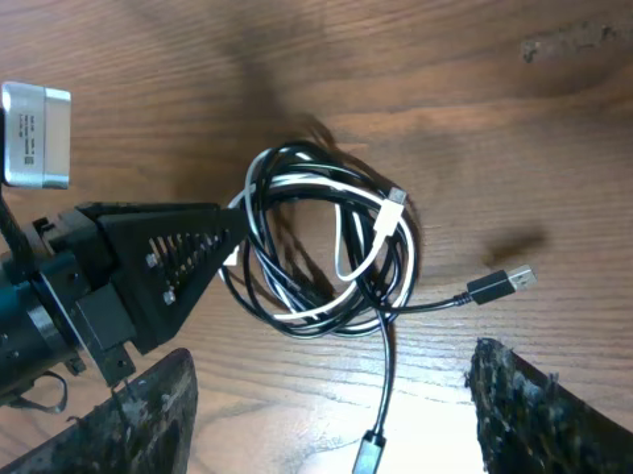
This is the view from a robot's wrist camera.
- how far apart the surface at (285, 244) and the surface at (145, 262)
[A] 278 millimetres
[B] 127 millimetres
- B
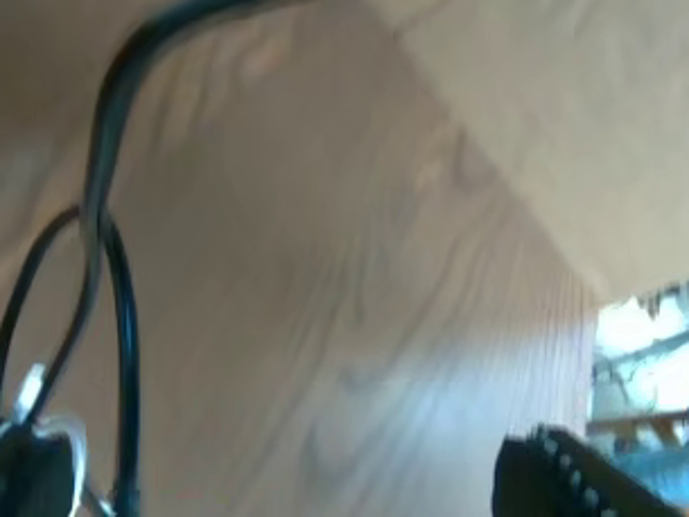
- how far apart the surface at (249, 206) and the surface at (389, 272)
[A] 143 millimetres
[B] 81 millimetres
- A
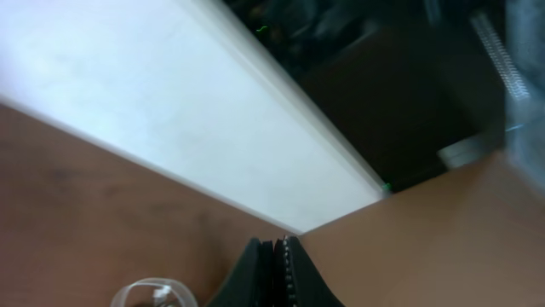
- how far apart the surface at (184, 141) and the surface at (71, 97)
[A] 349 millimetres
[B] 221 millimetres
[C] 551 millimetres
- B
